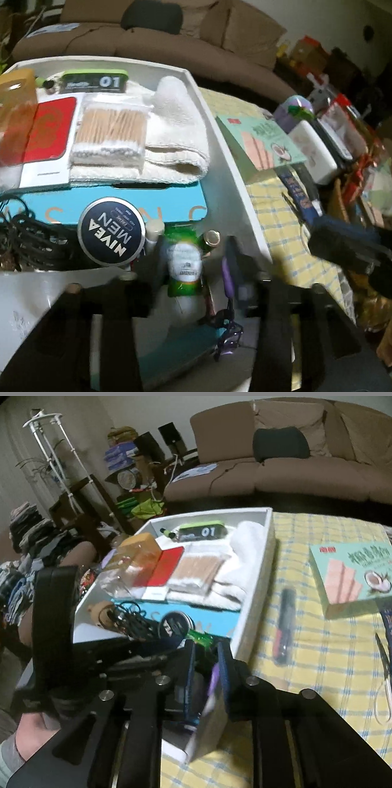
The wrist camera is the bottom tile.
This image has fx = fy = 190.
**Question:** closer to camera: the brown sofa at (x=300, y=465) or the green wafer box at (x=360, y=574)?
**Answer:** green wafer box

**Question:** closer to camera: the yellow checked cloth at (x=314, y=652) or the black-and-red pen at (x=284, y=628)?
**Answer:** yellow checked cloth

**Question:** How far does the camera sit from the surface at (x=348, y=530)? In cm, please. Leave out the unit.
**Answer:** 32.3

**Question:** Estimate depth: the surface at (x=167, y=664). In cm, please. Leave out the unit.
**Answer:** 13.9

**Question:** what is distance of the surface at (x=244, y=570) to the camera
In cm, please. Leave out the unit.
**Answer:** 24.3

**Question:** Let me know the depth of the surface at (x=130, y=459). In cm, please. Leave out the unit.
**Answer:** 141.0

